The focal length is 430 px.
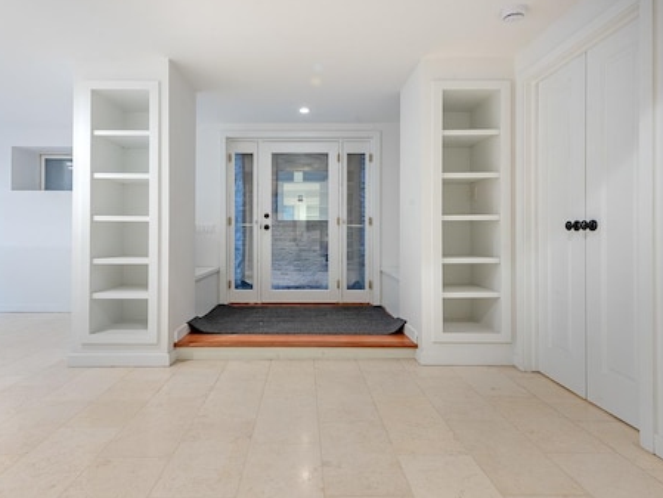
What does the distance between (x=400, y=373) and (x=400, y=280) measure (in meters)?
1.06

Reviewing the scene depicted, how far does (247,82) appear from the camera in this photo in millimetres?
3762

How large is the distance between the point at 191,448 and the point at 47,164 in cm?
564

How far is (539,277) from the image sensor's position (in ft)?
10.7

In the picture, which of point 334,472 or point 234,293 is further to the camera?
point 234,293

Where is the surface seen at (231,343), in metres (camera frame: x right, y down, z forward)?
(-0.86, 0.80, 3.52)

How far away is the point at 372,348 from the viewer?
3.60 meters

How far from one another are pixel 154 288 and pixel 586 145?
10.3ft

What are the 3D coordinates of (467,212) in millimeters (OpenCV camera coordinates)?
(1245, -345, 4130)

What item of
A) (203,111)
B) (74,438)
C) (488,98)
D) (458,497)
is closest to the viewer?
(458,497)

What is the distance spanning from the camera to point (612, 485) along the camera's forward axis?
1.82 metres

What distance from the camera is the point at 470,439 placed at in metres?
2.17

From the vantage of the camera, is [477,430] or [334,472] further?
[477,430]

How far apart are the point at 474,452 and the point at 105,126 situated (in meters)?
3.53

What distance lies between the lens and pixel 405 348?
11.8 feet

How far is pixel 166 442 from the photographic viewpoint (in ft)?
6.53

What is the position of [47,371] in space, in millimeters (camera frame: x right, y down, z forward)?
(-2175, 939, 3044)

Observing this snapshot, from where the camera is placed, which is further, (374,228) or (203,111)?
(374,228)

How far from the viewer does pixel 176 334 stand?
11.3 ft

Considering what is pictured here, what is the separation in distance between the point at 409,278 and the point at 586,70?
1909mm

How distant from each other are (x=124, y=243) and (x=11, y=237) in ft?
9.34

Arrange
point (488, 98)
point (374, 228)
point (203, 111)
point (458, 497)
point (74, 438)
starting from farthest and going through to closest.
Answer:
point (374, 228) > point (203, 111) > point (488, 98) > point (74, 438) > point (458, 497)

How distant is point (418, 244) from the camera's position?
11.7ft
